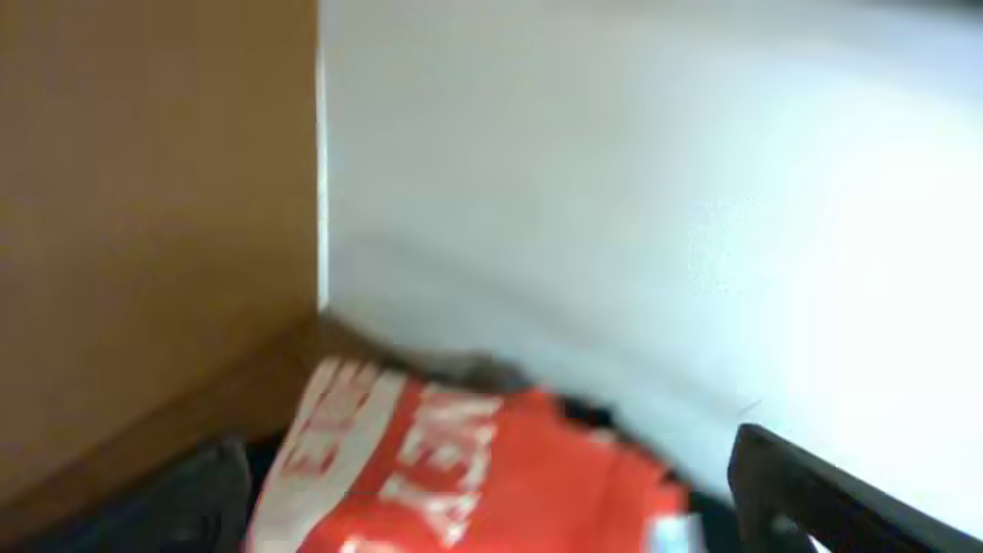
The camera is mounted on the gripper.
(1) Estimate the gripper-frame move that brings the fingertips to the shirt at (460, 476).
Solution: left 18 mm; down 151 mm; forward 131 mm
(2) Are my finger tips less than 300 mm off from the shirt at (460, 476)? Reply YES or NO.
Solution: YES
